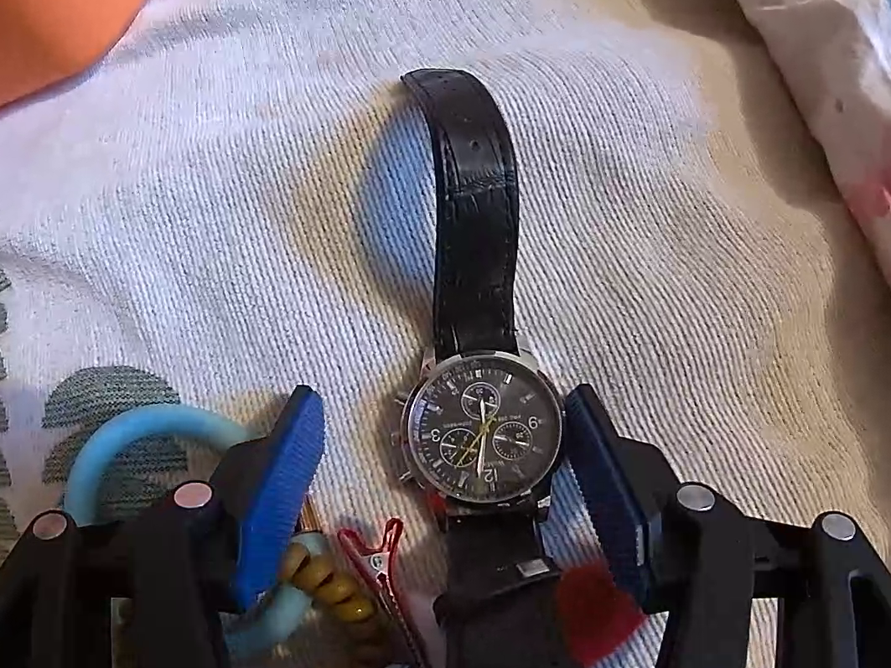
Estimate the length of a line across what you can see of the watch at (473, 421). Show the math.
True size: about 3.5 cm
Endpoints: (401, 431), (562, 410)
Apparent size = sqrt((562 - 401)^2 + (431 - 410)^2) = 162 px
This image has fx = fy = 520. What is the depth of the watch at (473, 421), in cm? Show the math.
Depth = focal length * true size / apparent size = 520 * 3.5 / 162 = 11.2 cm
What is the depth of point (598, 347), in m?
0.118
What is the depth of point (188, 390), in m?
0.116
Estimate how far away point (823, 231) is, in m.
0.125
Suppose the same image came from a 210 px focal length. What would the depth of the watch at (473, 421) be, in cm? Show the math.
Depth = focal length * true size / apparent size = 210 * 3.5 / 162 = 4.5 cm
